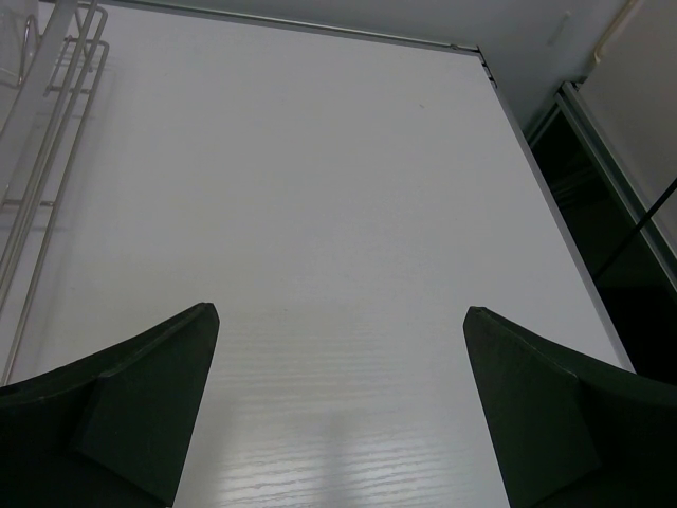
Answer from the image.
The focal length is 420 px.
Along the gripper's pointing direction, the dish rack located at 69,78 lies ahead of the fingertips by 22 centimeters.
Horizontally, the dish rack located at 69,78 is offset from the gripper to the left.
